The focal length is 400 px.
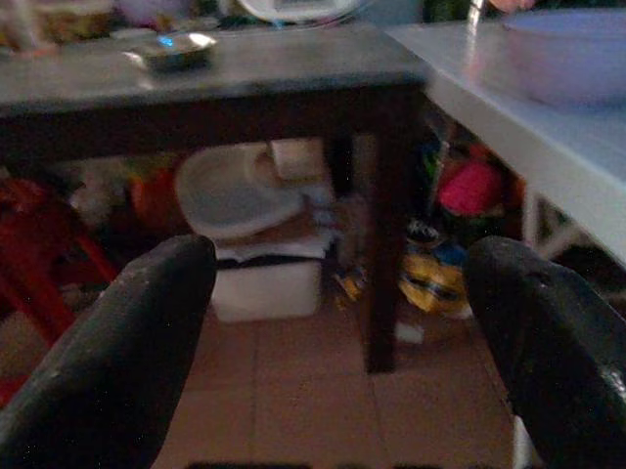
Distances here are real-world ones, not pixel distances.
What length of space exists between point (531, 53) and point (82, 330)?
1.220ft

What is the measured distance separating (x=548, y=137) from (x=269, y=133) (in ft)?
1.135

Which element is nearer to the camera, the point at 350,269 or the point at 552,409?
the point at 552,409

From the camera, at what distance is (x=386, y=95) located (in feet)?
1.702

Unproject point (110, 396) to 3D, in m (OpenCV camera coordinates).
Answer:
(-0.031, 0.024, 0.059)

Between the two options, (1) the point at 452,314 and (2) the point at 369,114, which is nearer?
(2) the point at 369,114

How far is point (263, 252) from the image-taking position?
3.037 ft

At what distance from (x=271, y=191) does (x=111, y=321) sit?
3.265ft

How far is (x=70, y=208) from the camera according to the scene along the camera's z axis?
34.64 inches

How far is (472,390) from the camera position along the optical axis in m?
0.886

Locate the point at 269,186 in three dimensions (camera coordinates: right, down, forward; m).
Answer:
(-0.126, -0.124, 1.063)

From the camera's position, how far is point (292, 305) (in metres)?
1.039

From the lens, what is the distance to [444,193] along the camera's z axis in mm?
1001

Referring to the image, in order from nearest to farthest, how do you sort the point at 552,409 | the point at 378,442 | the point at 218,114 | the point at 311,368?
the point at 552,409, the point at 218,114, the point at 378,442, the point at 311,368

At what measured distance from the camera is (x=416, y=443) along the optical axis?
804 mm

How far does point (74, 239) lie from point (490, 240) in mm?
975

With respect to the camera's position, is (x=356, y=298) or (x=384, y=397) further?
(x=356, y=298)

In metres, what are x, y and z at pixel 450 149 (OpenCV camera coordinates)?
(0.307, -0.194, 0.927)

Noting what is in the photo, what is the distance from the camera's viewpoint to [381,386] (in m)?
0.905

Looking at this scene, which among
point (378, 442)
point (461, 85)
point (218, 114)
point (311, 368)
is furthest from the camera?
point (311, 368)

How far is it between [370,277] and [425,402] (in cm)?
33.4

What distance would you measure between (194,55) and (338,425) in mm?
744

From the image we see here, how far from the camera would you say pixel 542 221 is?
0.679 metres
